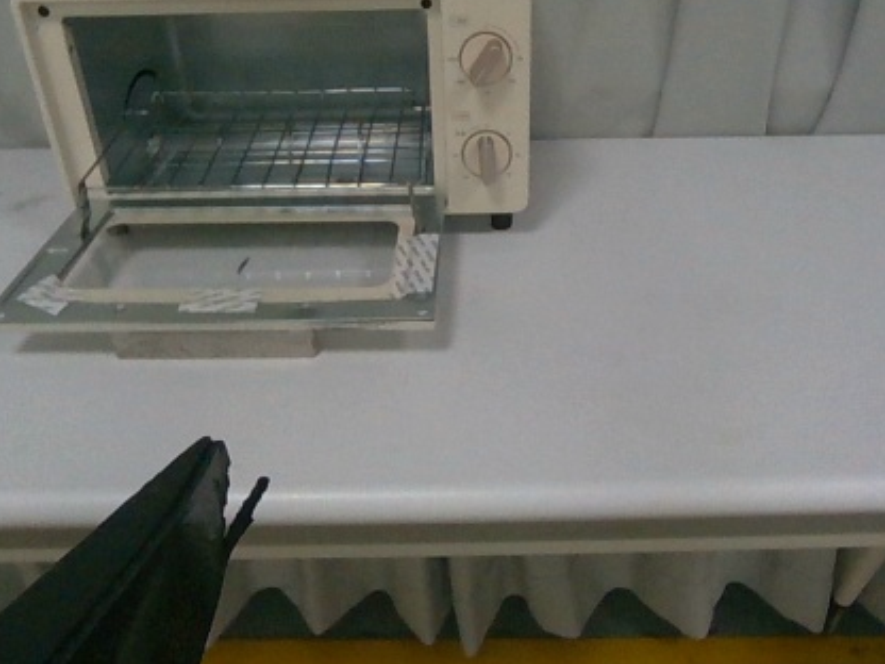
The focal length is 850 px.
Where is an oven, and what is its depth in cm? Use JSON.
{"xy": [277, 113], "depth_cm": 78.9}
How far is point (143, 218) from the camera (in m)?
0.624
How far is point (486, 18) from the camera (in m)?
0.587
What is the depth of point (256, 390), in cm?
51.5
